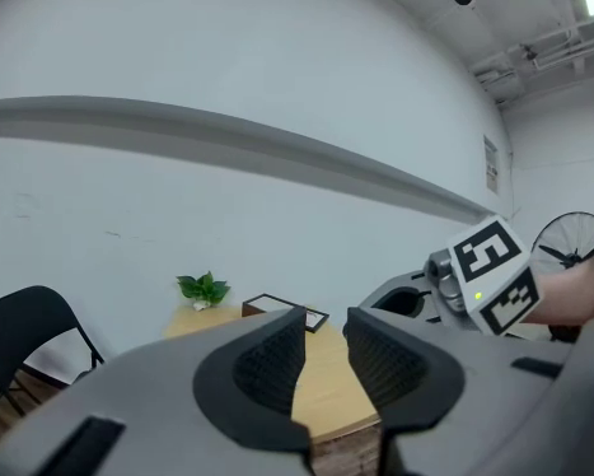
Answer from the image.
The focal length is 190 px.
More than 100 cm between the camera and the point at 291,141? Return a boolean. False
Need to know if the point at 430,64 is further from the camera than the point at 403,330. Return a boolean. True
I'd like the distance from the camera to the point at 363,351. 10.0 cm.
